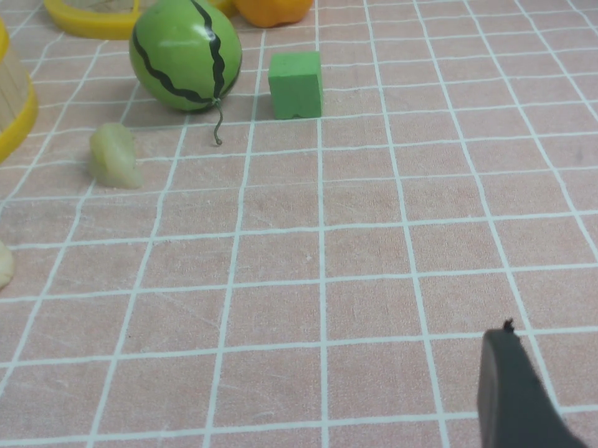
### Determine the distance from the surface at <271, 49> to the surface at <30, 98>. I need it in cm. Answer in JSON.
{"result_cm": 19.5}

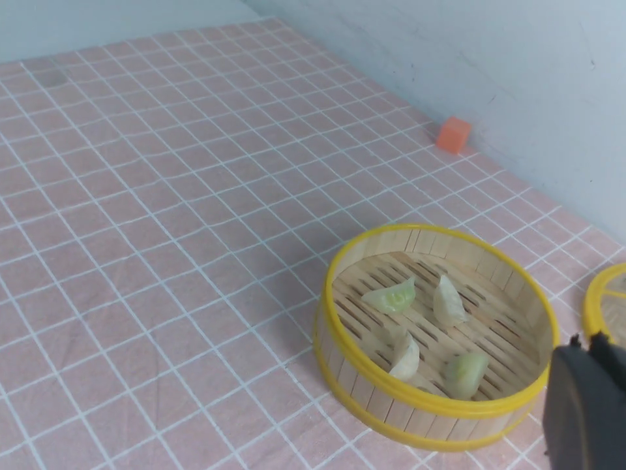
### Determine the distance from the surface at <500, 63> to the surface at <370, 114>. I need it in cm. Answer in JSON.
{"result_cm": 20.9}

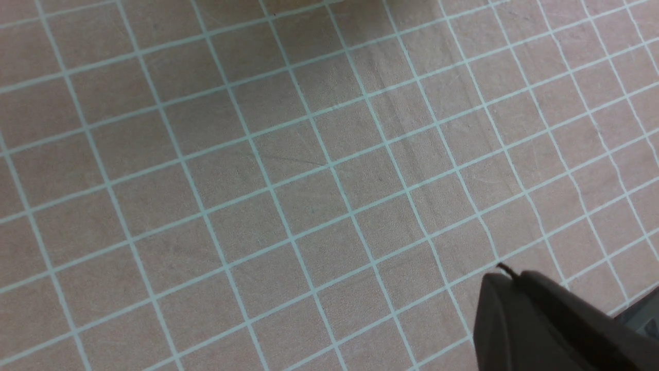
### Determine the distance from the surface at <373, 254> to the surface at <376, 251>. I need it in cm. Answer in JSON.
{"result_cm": 0.3}

